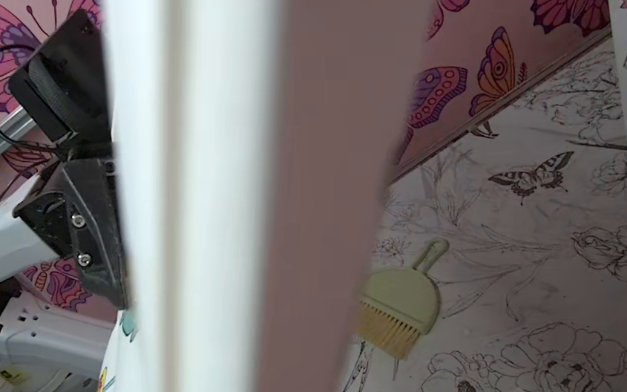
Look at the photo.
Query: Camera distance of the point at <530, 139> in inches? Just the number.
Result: 29.6
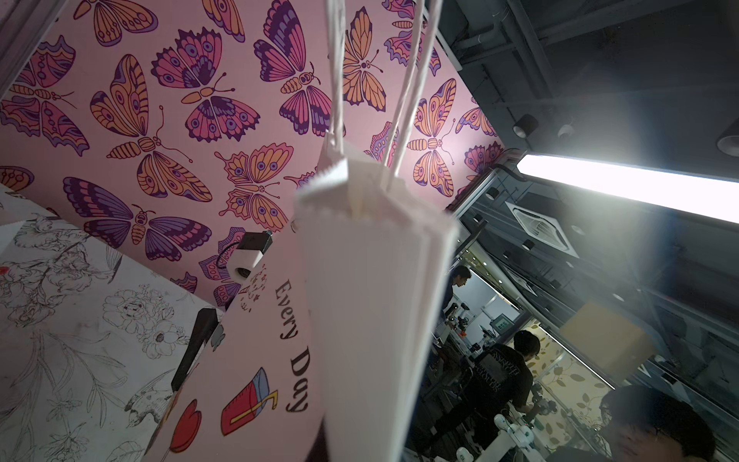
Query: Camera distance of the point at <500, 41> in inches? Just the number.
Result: 82.4
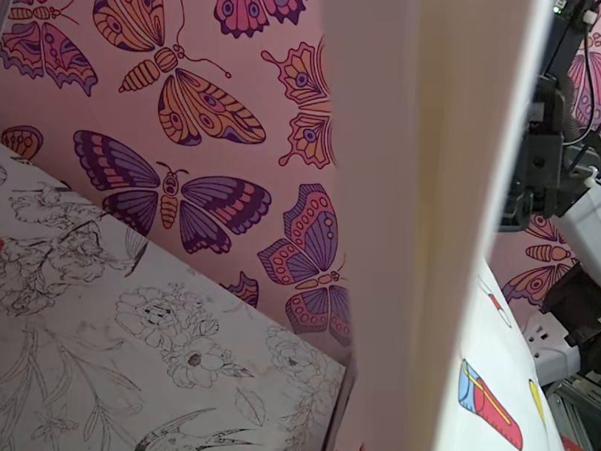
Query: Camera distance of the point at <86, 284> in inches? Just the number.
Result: 27.3
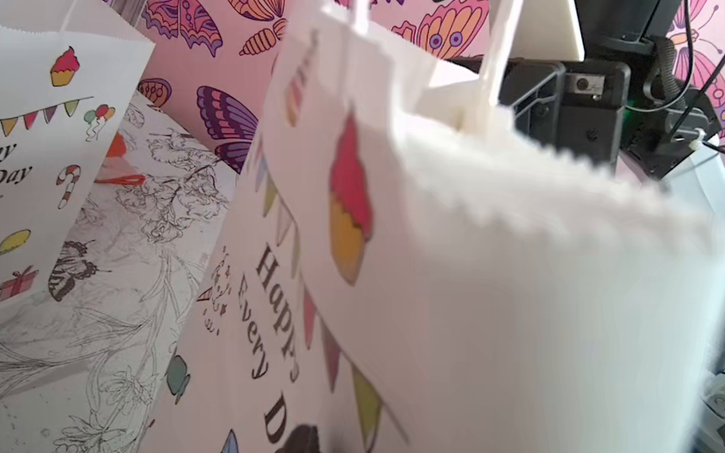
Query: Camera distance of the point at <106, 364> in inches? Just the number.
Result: 17.4
